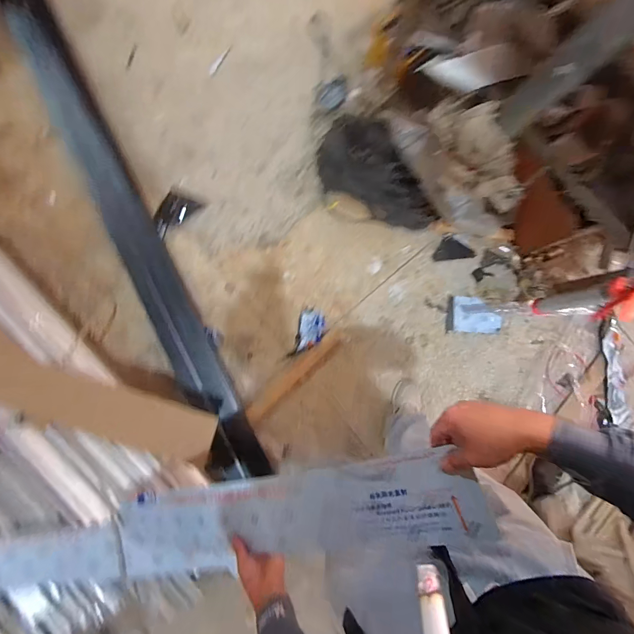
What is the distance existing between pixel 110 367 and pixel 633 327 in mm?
2316

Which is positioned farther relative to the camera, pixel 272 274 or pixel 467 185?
pixel 272 274

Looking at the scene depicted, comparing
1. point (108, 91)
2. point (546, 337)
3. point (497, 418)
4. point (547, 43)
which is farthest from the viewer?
point (546, 337)

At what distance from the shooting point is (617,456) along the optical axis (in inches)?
13.37

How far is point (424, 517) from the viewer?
520 millimetres

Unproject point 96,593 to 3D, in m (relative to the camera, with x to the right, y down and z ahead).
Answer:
(-0.693, 0.869, 1.071)

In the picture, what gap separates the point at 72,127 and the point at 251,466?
1428mm

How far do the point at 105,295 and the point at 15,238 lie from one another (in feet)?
1.220

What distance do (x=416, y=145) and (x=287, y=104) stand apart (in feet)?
1.946

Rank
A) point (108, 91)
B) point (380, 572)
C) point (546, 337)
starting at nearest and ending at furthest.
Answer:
point (380, 572)
point (108, 91)
point (546, 337)

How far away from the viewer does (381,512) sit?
0.548 meters

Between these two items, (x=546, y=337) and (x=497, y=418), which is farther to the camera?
(x=546, y=337)

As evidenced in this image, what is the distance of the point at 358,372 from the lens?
1445mm

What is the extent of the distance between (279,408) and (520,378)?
3.373ft

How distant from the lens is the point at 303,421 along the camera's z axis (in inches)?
53.56

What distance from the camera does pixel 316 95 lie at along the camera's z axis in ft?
4.857

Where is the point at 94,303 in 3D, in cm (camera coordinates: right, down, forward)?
(-83.3, -5.0, 127.8)

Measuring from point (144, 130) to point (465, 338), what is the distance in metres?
1.609

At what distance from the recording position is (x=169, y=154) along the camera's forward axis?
140.6 cm

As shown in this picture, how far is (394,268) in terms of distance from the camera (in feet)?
4.818

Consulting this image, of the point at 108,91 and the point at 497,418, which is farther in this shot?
the point at 108,91

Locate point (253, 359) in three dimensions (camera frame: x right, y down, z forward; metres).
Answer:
(-0.252, 0.168, 1.345)

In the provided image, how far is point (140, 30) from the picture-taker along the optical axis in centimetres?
144.2
